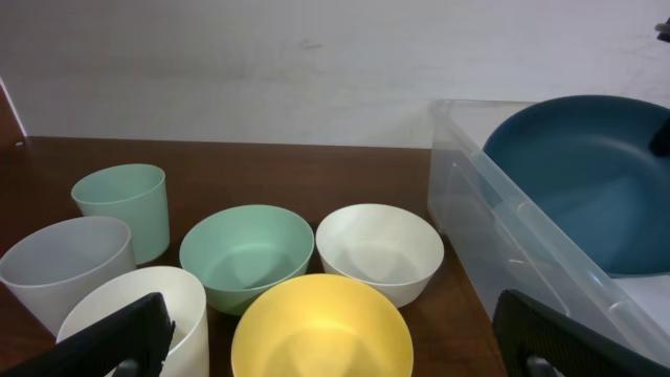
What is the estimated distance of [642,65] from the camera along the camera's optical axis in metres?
0.556

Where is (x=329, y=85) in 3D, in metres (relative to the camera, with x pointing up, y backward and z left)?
(0.176, -0.573, 0.011)

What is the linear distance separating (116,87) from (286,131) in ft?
0.964

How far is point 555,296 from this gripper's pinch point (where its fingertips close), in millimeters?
171

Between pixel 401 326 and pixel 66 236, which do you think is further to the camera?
pixel 66 236

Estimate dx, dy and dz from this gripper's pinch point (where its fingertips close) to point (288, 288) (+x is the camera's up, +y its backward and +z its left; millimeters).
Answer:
(-44, -172, 36)

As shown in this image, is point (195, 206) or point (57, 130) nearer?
point (195, 206)

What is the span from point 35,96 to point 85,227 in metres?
0.477

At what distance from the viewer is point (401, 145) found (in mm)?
629

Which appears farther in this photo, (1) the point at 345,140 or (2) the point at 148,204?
(1) the point at 345,140

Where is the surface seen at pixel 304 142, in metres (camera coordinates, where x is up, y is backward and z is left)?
(0.086, -0.625, 0.058)

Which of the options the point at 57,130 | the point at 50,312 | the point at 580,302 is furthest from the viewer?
the point at 57,130

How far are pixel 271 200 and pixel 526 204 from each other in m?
0.323

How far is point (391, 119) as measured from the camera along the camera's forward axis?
23.76 inches

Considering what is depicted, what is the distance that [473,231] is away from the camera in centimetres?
32.5

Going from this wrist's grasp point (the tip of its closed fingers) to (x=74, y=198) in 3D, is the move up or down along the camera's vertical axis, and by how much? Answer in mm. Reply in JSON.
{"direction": "up", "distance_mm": 26}

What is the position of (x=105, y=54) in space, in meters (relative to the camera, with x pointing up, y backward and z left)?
(0.218, -0.545, 0.374)

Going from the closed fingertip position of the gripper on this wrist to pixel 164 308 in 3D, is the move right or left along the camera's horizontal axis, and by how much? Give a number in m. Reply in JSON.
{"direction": "left", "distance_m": 0.047}

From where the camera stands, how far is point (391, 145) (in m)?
0.628

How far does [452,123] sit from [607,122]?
6.21 inches

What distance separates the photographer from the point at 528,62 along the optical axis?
554mm

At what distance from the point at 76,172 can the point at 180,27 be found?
0.889 feet

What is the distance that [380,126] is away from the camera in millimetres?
609

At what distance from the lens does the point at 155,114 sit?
59.6 cm

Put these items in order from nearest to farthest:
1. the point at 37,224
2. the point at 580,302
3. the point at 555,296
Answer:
the point at 580,302 → the point at 555,296 → the point at 37,224

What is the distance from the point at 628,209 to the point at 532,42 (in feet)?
1.076

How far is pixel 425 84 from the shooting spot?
22.53 inches
